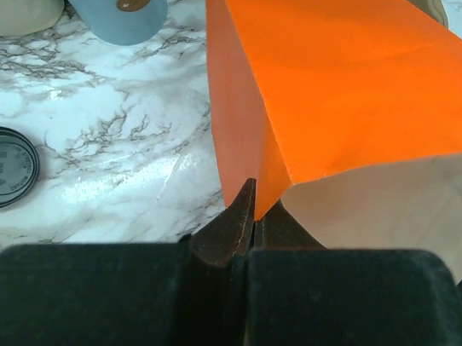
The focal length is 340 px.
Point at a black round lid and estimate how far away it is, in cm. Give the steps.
Pixel: (20, 160)
Edge pixels: (19, 133), (19, 198)
Apparent size = 198 - 133 = 65 px
Physical size ≈ 7.4 cm
Depth = focal length · physical size / apparent size = 340 · 7.4 / 65 = 38.7 cm
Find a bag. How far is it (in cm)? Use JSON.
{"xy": [364, 118], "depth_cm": 11.7}
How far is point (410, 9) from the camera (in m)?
0.192
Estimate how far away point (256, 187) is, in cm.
13.3
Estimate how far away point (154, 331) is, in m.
0.030
